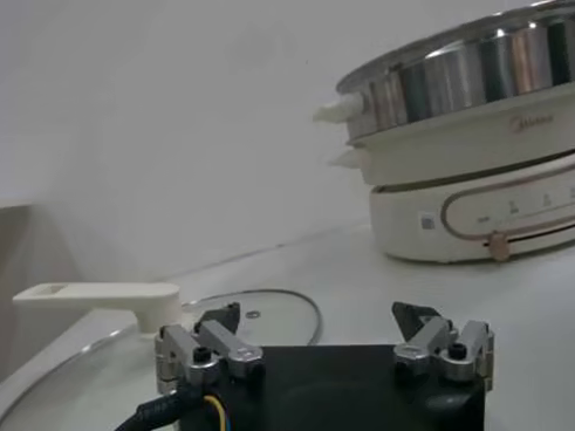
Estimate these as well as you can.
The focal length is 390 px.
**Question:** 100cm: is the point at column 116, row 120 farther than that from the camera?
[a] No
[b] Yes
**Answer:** [a] No

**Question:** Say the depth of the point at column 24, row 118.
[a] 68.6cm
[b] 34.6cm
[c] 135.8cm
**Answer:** [a] 68.6cm

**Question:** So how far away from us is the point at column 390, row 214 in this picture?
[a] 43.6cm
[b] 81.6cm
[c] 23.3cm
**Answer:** [a] 43.6cm

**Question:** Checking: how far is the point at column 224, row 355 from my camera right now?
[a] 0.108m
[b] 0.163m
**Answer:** [b] 0.163m

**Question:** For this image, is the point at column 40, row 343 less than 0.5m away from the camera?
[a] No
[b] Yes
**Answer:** [a] No

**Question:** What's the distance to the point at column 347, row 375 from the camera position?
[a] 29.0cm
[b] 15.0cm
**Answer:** [b] 15.0cm

